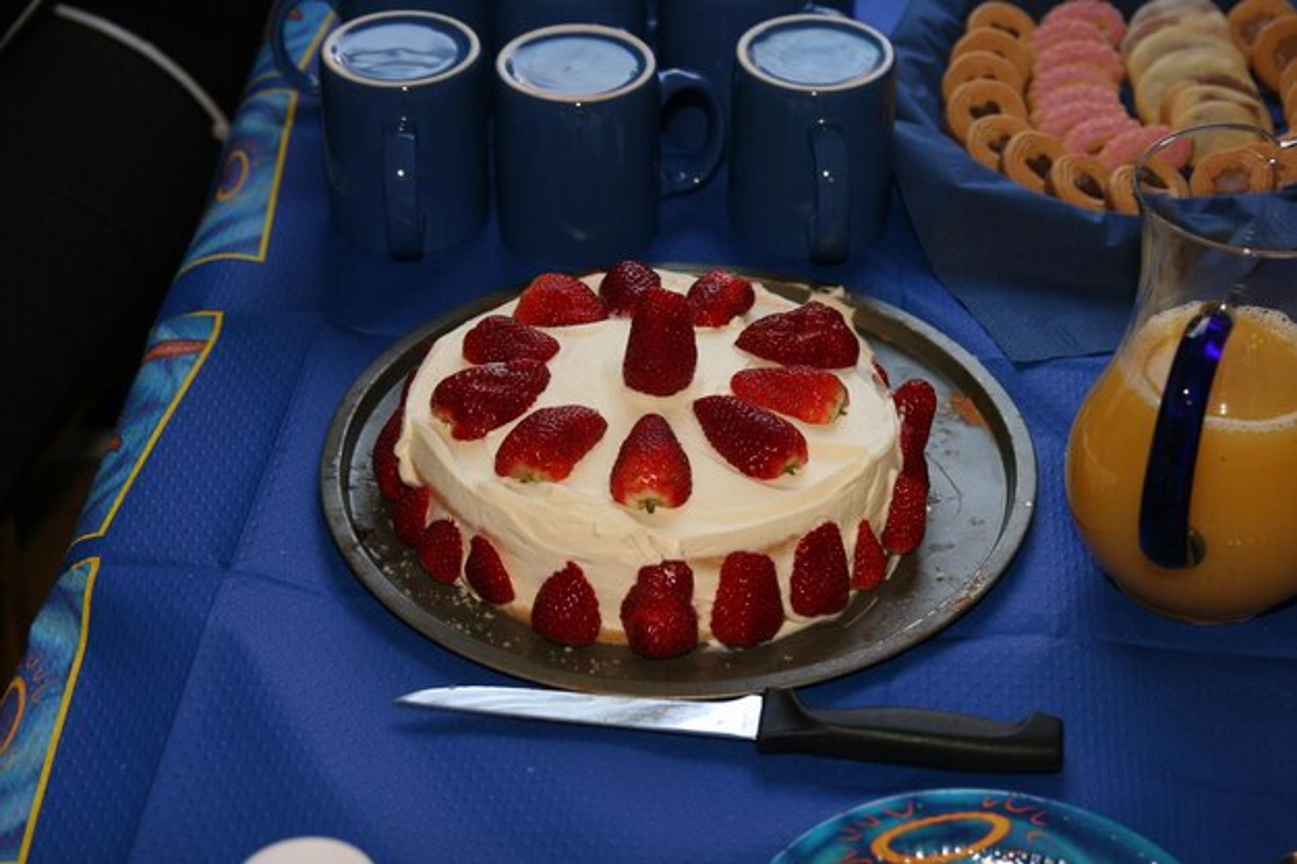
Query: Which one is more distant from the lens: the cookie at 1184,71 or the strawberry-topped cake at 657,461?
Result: the cookie
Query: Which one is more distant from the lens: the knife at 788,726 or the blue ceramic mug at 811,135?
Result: the blue ceramic mug
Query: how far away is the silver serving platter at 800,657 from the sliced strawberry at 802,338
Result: 16.1 centimeters
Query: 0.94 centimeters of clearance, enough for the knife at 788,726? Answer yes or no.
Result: no
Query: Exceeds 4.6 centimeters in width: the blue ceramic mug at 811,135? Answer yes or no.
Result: yes
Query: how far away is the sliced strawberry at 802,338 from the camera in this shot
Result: 119.9 centimeters
